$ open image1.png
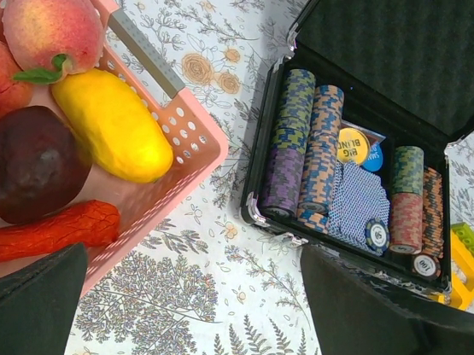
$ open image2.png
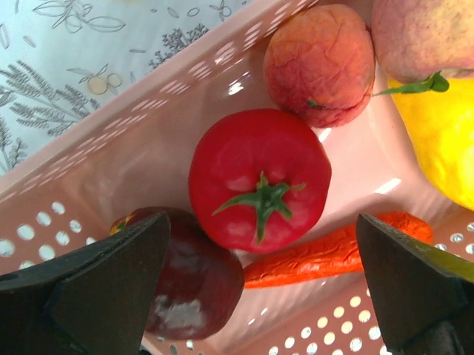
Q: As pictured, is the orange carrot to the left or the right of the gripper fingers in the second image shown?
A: Right
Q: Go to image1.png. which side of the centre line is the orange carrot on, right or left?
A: Left
